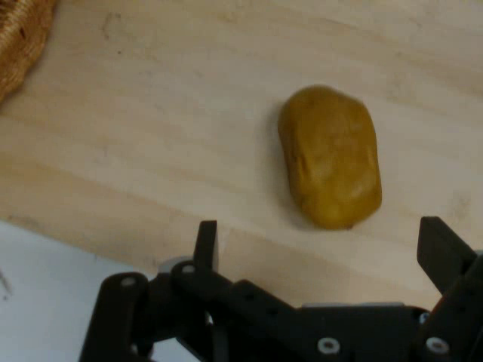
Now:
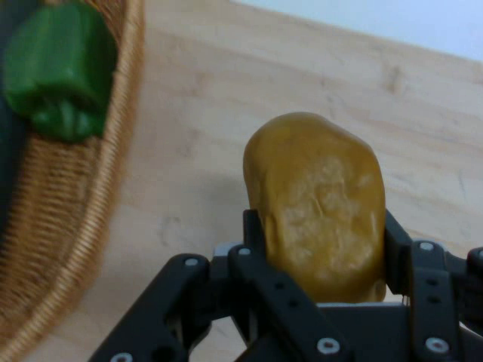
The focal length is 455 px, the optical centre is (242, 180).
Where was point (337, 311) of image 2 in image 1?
on the gripper
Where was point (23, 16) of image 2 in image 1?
out of view
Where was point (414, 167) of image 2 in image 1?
out of view
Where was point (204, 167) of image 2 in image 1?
out of view
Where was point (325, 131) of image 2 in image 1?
moved
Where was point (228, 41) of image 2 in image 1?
out of view
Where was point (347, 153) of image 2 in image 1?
moved
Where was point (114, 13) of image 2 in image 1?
out of view
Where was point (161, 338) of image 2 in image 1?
on the gripper
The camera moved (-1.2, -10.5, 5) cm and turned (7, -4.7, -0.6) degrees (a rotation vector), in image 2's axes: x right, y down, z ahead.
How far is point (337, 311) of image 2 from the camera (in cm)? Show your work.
Match in image 1: it moves with the camera, so can't triangulate
Depth ~ 11.6 cm
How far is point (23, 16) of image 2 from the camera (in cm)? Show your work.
Match in image 1: out of view, so can't triangulate
Depth ~ 31.4 cm
